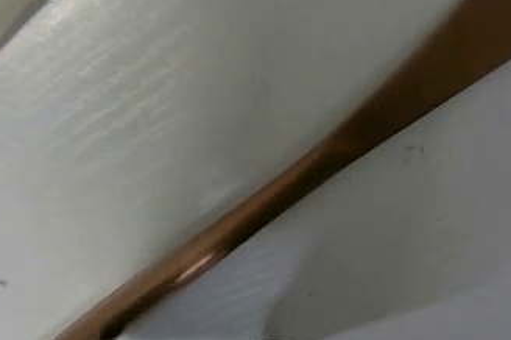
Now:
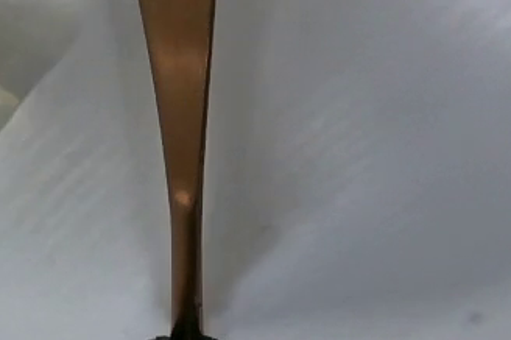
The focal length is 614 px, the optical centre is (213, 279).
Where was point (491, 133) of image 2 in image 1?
out of view
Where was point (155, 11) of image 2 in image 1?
moved
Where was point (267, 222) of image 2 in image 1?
[417, 137]
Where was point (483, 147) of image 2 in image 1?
out of view
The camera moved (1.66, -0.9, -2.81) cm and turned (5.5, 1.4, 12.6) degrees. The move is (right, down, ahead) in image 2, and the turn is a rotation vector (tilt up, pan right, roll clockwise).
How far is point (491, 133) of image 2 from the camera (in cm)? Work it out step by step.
Same point in image 1: out of view, so can't triangulate
Depth by eye ≈ 13.0 cm
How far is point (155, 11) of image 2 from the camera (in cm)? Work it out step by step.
Same point in image 1: it moved, so can't triangulate
Depth by eye ≈ 9.9 cm
